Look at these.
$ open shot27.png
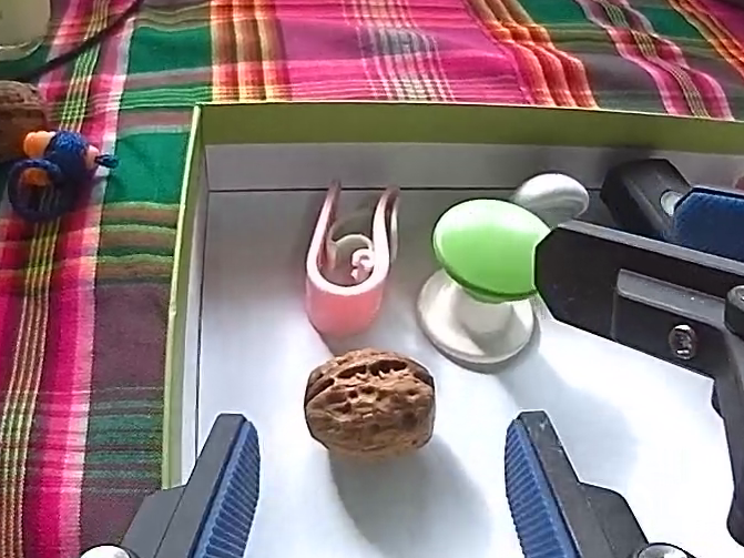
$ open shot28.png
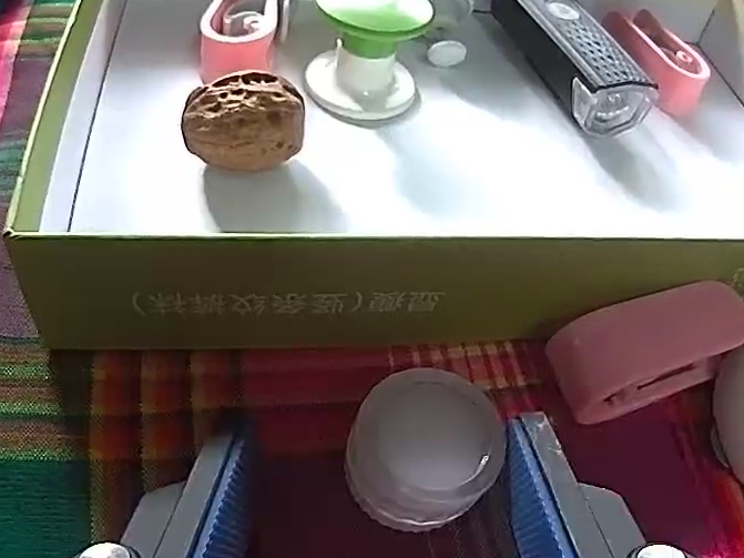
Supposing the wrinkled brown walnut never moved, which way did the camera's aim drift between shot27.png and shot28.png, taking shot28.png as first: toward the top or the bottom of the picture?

the top

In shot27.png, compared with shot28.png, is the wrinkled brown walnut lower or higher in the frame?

lower

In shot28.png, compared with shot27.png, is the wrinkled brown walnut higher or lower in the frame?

higher

